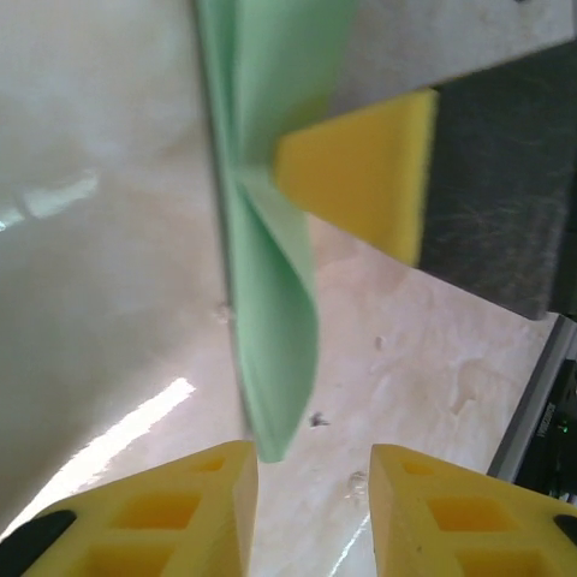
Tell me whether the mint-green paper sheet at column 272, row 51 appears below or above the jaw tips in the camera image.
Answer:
above
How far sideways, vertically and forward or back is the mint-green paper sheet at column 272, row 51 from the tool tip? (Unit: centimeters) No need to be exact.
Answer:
left: 1, up: 7 and forward: 7
